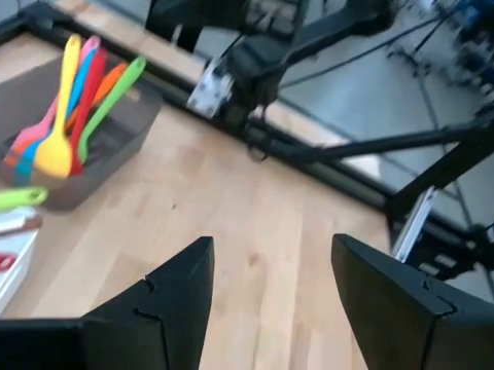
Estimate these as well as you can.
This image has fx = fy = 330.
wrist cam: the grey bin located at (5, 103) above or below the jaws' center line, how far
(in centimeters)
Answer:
Up 1.9 cm
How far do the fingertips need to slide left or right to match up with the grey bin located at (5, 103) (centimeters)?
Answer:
Left 27.6 cm
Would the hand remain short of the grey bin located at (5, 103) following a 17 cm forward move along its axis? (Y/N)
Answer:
Y
